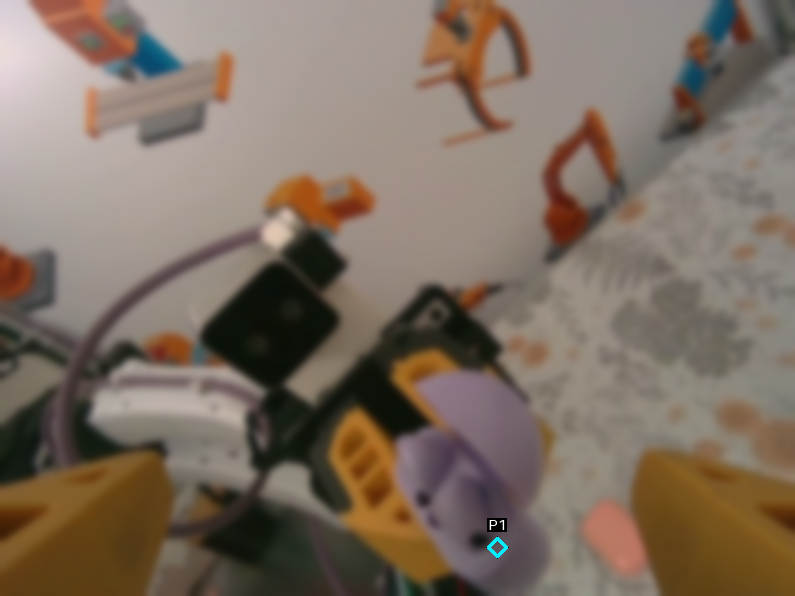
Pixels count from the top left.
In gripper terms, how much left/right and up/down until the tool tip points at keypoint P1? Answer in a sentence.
Shift 21 mm right and 24 mm down.

